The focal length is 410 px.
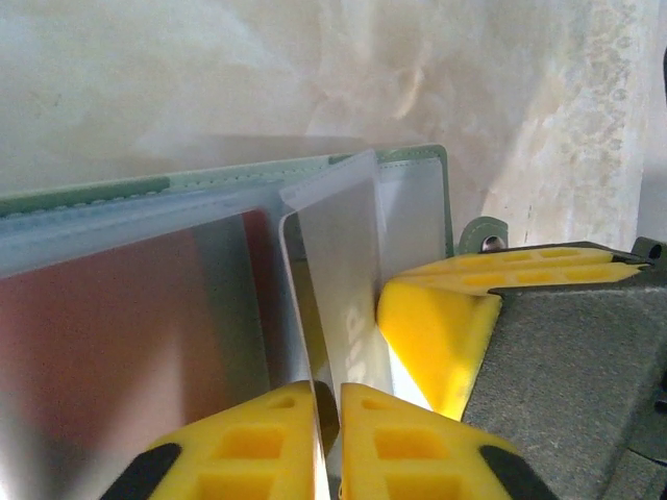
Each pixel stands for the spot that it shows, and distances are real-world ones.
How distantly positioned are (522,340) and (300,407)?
0.050m

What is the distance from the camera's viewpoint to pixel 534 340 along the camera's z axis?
0.087m

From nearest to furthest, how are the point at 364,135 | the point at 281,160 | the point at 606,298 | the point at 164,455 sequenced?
the point at 164,455, the point at 606,298, the point at 281,160, the point at 364,135

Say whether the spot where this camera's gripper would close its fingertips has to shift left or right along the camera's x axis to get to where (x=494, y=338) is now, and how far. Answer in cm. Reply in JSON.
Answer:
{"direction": "right", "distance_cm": 3.6}

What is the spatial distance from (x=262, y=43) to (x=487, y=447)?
0.308 ft

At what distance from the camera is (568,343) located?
8.5 cm

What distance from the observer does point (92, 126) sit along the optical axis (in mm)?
72

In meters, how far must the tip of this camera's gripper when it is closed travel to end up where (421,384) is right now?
0.026

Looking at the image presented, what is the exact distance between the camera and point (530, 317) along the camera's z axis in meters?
0.087

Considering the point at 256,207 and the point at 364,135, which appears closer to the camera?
the point at 256,207

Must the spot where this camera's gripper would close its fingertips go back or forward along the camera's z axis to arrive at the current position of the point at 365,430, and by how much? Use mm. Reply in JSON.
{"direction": "back", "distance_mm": 25}

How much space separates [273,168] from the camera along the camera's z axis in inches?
3.95

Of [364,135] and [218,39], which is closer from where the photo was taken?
[218,39]

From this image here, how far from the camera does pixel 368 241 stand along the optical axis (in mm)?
121

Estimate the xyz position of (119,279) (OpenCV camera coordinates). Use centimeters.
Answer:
(-3.7, 0.5, 7.4)

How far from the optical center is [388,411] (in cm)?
7.6

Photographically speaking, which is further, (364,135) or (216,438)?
(364,135)

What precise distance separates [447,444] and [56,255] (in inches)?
2.78

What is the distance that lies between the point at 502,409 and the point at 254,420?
57 millimetres

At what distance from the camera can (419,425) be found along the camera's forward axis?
7.1cm

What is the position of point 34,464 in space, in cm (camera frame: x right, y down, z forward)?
(-4.8, 3.4, 6.6)

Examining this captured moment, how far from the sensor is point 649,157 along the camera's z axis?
1.496 feet

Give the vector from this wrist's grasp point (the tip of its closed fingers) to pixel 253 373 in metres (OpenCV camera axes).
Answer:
(-0.018, -0.006, 0.004)

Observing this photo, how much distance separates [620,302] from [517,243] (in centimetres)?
14.0

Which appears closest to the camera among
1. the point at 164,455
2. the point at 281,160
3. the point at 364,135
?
the point at 164,455

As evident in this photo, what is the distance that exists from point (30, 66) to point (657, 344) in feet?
0.404

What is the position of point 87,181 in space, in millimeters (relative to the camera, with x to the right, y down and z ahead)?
(-43, -13, 73)
